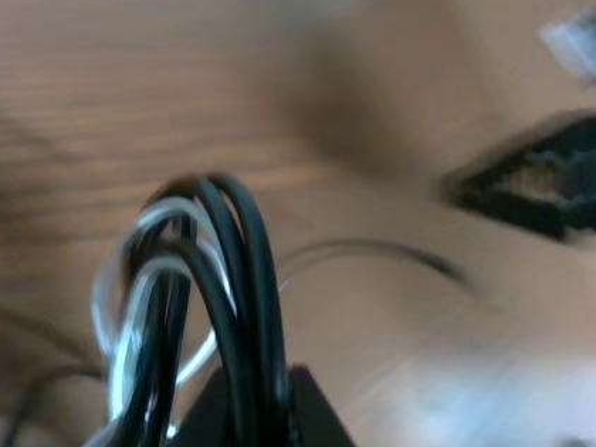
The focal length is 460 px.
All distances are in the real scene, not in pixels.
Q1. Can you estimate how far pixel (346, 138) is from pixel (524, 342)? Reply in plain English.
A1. That's roughly 32.4 cm.

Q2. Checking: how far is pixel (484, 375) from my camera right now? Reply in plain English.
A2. I'd say 46.8 cm.

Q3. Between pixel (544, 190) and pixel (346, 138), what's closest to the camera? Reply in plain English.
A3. Closer: pixel (544, 190)

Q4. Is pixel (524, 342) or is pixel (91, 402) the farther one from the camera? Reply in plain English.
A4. My answer is pixel (524, 342).

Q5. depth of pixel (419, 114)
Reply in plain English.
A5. Estimated at 57.5 cm.

